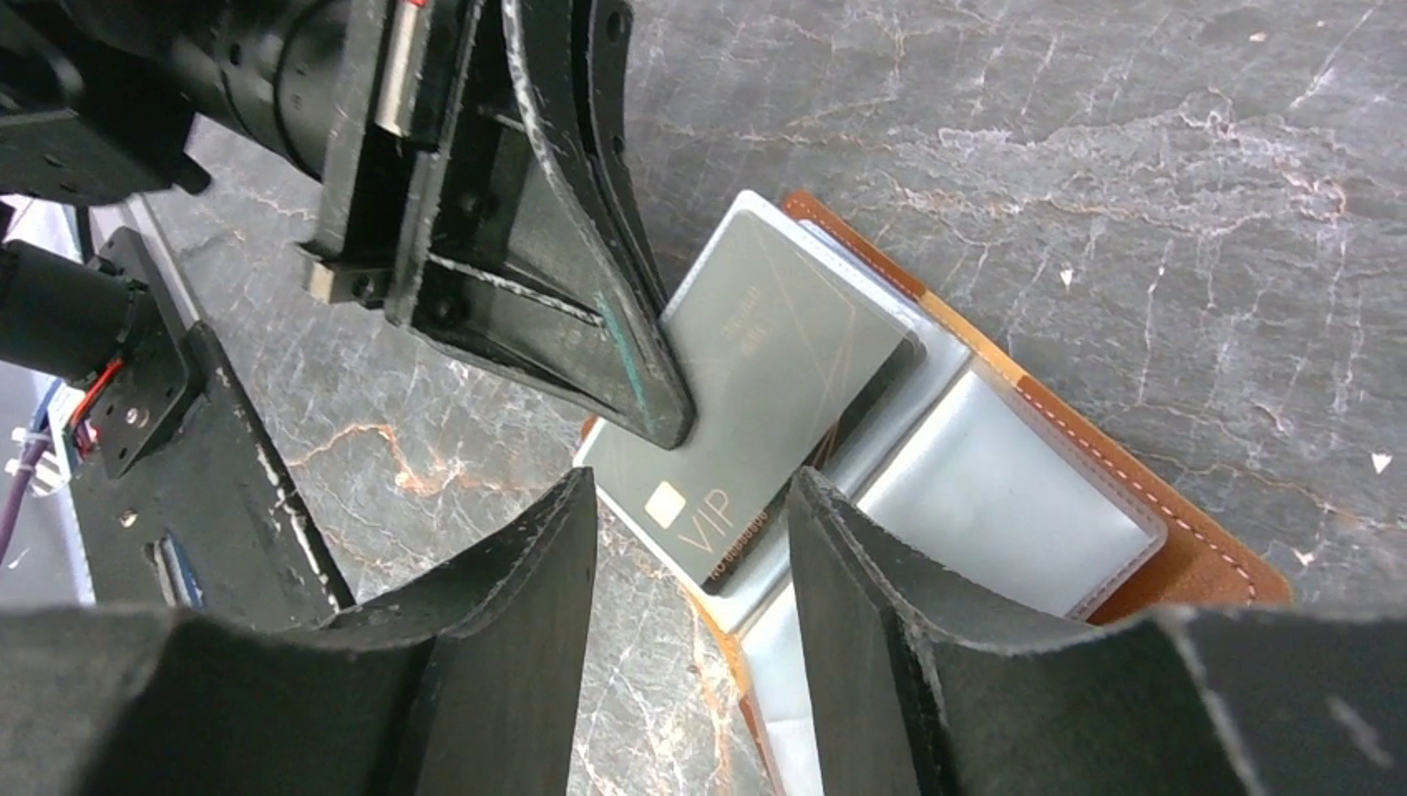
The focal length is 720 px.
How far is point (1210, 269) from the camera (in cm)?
16.7
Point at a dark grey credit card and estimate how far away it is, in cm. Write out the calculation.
Position in the image: (783, 340)
Edge pixels: (674, 349), (811, 453)
Size in pixels = sqrt((811 - 674)**2 + (453 - 349)**2) = 172 px
Actual size ~ 4.4 cm
Depth = focal length * actual size / size in pixels = 720 * 4.4 / 172 = 18.4 cm
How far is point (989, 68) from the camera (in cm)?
21.1
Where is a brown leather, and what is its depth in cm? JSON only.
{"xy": [1203, 567], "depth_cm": 13.9}
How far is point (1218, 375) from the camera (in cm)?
15.9
